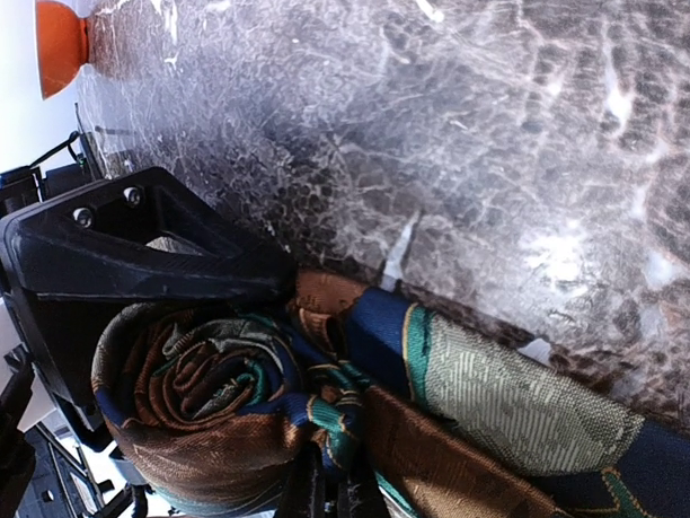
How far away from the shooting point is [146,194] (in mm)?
115

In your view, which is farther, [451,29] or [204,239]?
[204,239]

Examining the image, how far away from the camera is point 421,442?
0.07 metres

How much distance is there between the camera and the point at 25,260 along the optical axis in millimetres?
80

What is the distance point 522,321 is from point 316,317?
1.81 inches

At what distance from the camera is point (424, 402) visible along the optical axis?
7.0 centimetres

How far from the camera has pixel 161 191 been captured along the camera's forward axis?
0.12 metres

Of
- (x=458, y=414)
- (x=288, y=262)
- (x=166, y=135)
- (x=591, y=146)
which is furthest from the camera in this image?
(x=166, y=135)

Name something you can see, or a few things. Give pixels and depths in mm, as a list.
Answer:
- roll (195, 398): 80 mm
- loose length (510, 410): 57 mm

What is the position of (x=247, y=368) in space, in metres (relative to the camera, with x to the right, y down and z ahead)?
(-0.023, 0.026, 0.087)

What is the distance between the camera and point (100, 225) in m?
0.10

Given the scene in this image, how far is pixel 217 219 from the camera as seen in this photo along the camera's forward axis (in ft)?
0.36

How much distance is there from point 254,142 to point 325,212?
0.107ft

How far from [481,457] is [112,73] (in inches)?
11.97

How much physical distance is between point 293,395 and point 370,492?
0.085 ft

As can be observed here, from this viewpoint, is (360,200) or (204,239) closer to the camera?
(360,200)

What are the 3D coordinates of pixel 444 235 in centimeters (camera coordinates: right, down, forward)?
(1.7, -0.4, 6.3)

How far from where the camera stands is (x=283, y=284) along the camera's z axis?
0.303ft
